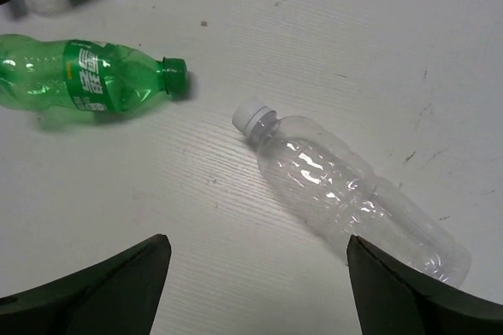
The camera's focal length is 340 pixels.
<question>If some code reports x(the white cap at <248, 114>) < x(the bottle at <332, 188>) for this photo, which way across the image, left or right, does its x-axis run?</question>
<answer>Right</answer>
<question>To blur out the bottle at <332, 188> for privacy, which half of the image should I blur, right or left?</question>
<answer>Right</answer>
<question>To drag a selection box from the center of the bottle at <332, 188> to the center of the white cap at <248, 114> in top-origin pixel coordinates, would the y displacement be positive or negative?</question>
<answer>Negative</answer>
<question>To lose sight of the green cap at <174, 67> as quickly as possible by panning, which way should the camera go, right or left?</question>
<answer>Right</answer>
